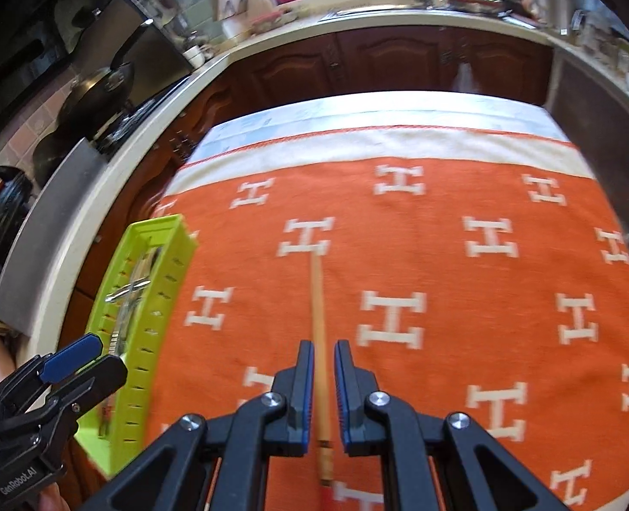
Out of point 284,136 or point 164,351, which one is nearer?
point 164,351

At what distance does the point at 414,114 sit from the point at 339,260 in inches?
10.32

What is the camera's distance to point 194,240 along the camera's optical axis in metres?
0.29

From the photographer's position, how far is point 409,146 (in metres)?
0.28

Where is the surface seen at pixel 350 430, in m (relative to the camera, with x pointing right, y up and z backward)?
(0.011, -0.052, -0.066)

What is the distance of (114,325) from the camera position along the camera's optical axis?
0.26 m

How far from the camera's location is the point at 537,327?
5.64 inches

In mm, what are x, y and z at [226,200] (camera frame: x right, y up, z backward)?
(-113, 72, -321)

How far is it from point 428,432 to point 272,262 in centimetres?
20.4

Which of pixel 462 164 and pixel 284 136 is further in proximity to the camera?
pixel 284 136

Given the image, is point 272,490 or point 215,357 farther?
point 215,357

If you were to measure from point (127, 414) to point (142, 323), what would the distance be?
0.10m

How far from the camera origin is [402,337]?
177 millimetres

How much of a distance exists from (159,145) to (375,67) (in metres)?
0.66

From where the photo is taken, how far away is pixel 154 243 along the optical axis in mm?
317

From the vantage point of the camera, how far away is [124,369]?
0.10 metres

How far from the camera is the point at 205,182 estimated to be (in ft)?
1.20

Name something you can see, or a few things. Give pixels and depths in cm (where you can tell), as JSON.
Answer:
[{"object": "orange cloth", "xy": [451, 258], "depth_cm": 19.7}, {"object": "dark pan", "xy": [93, 95]}]
